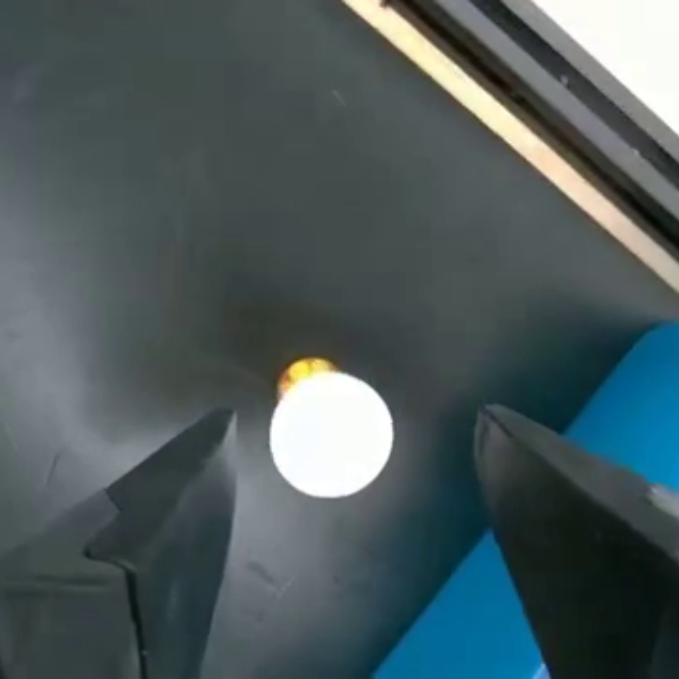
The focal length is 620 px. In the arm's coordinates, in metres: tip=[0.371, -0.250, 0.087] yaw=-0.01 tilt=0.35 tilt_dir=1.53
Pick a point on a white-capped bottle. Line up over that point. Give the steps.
White-capped bottle: pixel (331, 434)
Going straight down, the gripper lands at: (358, 414)
Gap right in the picture ≈ -0.006 m
Gap up in the picture ≈ -0.005 m
Picture right, in the arm's axes = (cos(yaw), sin(yaw)) = (cos(-0.01), sin(-0.01)) = (1.000, -0.010)
Picture up, in the arm's axes = (-sin(yaw), cos(yaw)) = (0.010, 1.000)
Move = gap right × picture right + gap up × picture up = -0.006 × (1.000, -0.010) + (-0.005) × (0.010, 1.000) = (-0.006, -0.005) m
Goal = tip + move = (0.371, -0.250) + (-0.006, -0.005) = (0.365, -0.255) m
Length of the move = √((-0.006)² + (-0.005)²) = 0.008 m
Lined up to begin with (within 0.02 m)? 0.008 < 0.02, so yes
